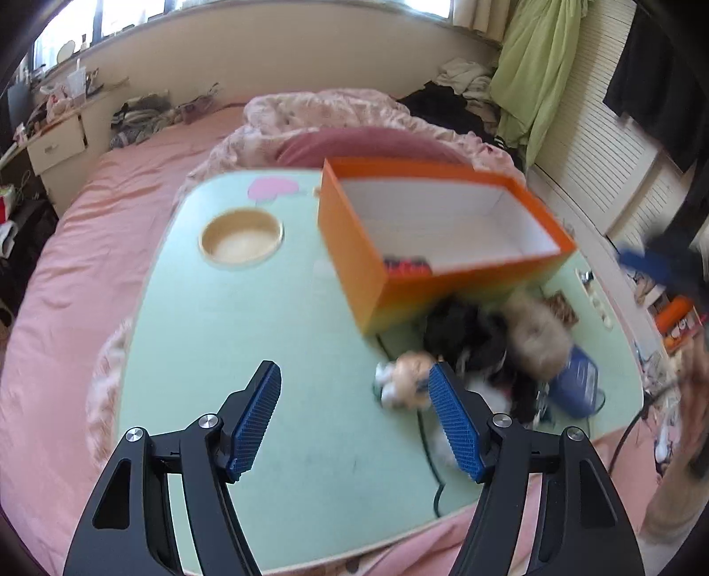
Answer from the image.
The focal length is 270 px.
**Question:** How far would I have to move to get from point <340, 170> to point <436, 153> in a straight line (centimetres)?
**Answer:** approx. 21.9 cm

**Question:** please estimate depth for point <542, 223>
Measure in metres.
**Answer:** approx. 0.252 m

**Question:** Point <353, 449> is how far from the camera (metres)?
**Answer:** approx. 0.148 m

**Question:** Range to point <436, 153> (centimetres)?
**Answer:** approx. 35.6 cm

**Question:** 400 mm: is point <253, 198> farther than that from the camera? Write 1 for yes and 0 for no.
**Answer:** 0

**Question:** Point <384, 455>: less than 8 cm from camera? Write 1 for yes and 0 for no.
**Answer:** 0

